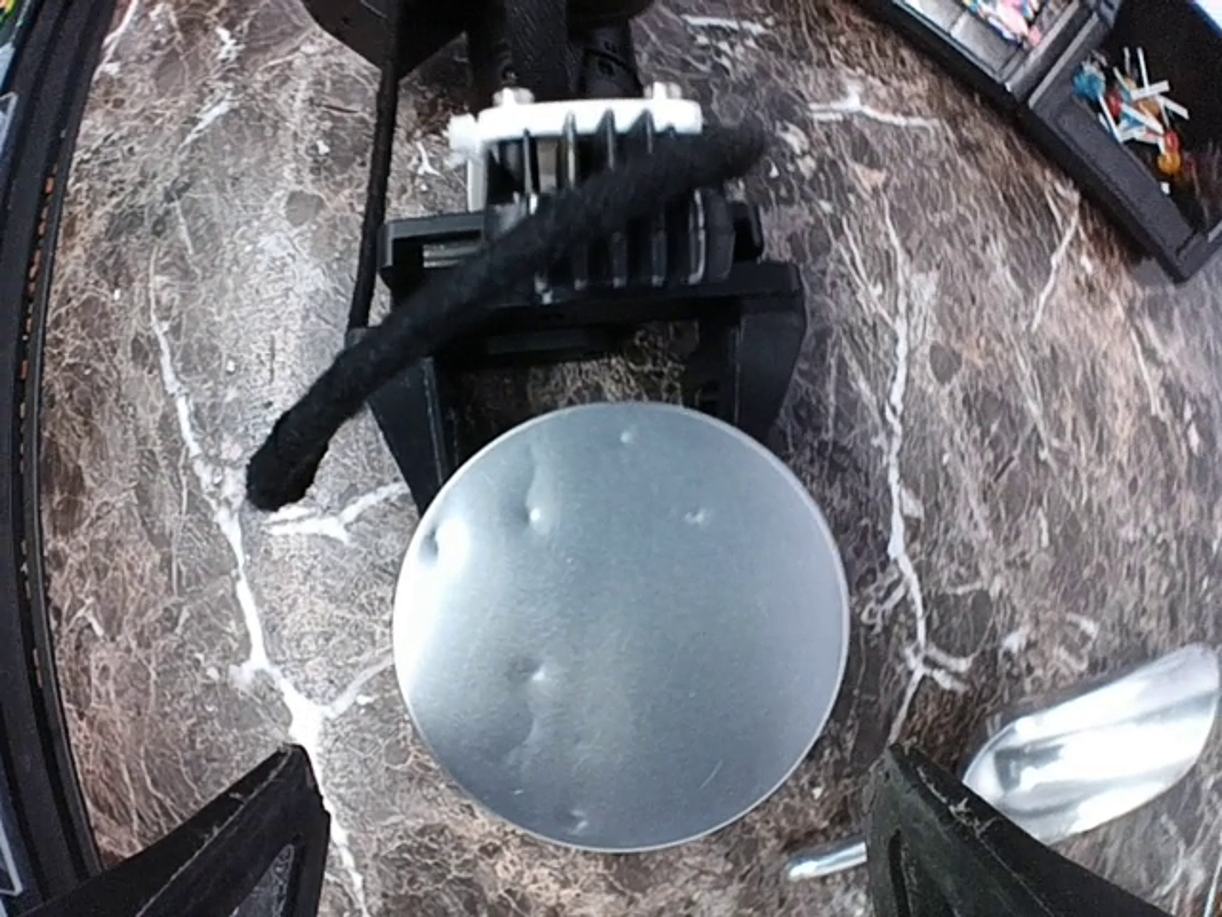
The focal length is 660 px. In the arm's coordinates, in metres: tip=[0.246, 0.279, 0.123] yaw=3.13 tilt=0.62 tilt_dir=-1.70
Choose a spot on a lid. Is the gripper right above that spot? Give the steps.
Lid: at (621, 621)
Where the gripper would land: (588, 763)
Offset right in the image ≈ 0.006 m
Offset up in the image ≈ 0.026 m
Image right, in the arm's axes = (cos(yaw), sin(yaw)) = (cos(3.13), sin(3.13)) = (-1.000, 0.012)
Image up, in the arm's axes = (-sin(yaw), cos(yaw)) = (-0.012, -1.000)
Move = offset right × image right + offset up × image up = 0.006 × (-1.000, 0.012) + 0.026 × (-0.012, -1.000) = (-0.006, -0.026) m
Goal = tip + move = (0.246, 0.279) + (-0.006, -0.026) = (0.240, 0.253) m
Length of the move = √((-0.006)² + (-0.026)²) = 0.027 m
Lined up (within 0.02 m)? 0.027 ≥ 0.02, so no
